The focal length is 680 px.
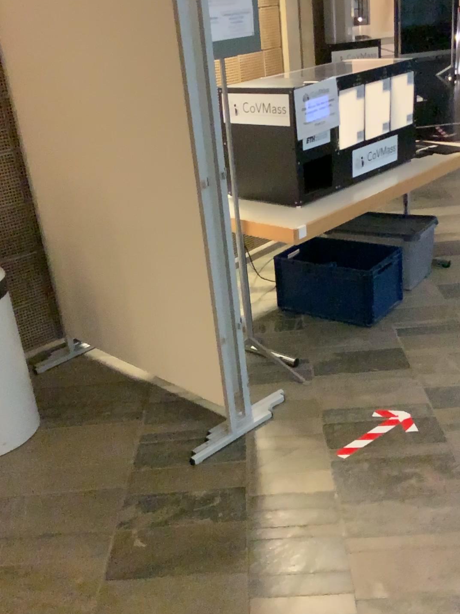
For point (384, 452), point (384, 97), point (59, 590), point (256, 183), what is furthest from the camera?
point (384, 97)

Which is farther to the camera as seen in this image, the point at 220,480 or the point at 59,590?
the point at 220,480

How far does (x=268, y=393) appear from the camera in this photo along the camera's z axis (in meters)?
2.99

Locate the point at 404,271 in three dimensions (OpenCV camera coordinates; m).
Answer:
(1.01, -0.21, 3.93)

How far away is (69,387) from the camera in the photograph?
10.9 feet

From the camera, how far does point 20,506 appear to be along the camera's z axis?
2.50 m

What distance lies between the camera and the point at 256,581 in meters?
2.05

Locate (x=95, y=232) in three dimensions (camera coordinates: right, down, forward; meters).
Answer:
(-0.59, -0.32, 2.97)

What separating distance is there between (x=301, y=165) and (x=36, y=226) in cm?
136

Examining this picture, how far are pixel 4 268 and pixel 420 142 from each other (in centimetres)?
242

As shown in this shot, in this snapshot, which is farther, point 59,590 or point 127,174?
point 127,174

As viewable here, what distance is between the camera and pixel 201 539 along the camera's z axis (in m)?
2.24

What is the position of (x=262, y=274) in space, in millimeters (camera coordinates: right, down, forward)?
(182, -181, 3811)

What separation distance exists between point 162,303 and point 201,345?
0.25 meters

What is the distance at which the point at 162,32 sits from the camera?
2.21 metres

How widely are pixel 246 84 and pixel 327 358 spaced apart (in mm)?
1328

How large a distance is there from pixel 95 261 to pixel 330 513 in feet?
4.96

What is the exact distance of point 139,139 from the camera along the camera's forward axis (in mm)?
2482

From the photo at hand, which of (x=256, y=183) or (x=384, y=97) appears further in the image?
(x=384, y=97)

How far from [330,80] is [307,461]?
1.75 metres

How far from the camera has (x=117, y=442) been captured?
2830 millimetres

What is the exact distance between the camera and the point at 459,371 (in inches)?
119

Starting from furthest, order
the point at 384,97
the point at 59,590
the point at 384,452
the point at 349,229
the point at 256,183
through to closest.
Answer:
the point at 349,229 → the point at 384,97 → the point at 256,183 → the point at 384,452 → the point at 59,590
